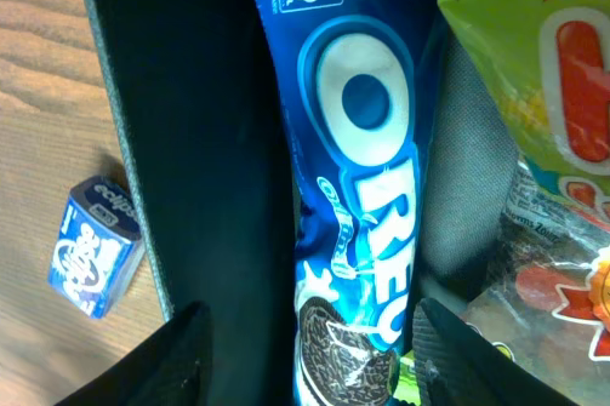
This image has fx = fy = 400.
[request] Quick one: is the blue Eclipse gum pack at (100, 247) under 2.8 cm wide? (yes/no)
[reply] no
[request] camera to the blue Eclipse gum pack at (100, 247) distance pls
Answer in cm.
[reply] 18 cm
